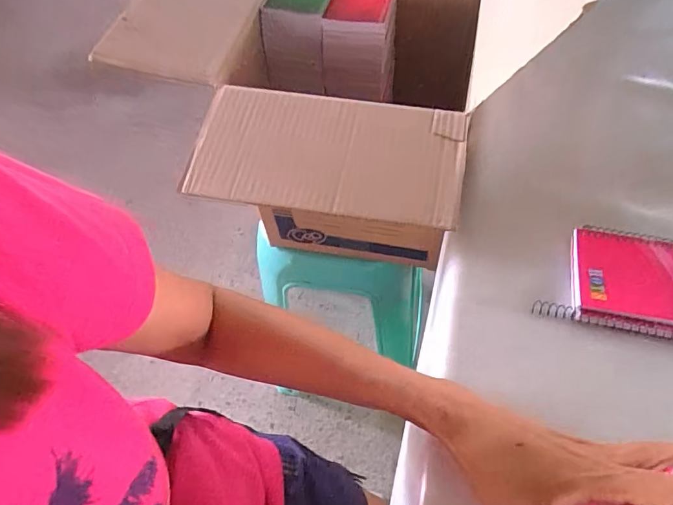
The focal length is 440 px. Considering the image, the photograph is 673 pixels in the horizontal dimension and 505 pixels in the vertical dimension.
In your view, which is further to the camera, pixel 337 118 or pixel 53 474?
pixel 337 118

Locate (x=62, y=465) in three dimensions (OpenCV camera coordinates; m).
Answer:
(-0.123, 0.097, 0.201)

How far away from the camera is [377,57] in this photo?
57.5cm

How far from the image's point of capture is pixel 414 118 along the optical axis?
43.6cm

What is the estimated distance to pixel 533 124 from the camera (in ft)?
1.436

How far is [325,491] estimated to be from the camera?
434 mm

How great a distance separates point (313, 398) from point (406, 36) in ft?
2.746

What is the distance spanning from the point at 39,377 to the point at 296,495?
316 millimetres

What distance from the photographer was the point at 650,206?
0.406 metres

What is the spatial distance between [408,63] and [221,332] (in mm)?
621

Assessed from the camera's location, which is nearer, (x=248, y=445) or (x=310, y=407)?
(x=248, y=445)

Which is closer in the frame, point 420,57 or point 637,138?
point 637,138

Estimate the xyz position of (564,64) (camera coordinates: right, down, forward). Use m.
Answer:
(0.208, -0.169, 0.393)

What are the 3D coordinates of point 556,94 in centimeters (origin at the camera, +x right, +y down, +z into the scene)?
(21.3, -15.0, 41.6)

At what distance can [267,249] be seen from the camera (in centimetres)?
72.2

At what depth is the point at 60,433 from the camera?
0.656ft

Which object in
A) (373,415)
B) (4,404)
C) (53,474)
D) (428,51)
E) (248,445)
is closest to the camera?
(4,404)

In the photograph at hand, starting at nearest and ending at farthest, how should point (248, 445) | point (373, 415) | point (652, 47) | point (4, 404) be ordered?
point (4, 404), point (248, 445), point (652, 47), point (373, 415)

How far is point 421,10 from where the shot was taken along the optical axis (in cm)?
64.8

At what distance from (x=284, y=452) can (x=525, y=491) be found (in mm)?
300

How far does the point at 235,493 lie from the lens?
1.270ft

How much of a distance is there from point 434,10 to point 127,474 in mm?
667

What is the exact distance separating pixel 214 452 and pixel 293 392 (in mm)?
743
